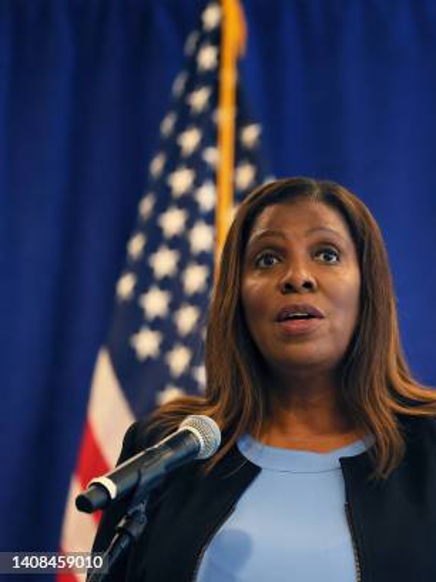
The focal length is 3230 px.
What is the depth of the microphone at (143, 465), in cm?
367.3
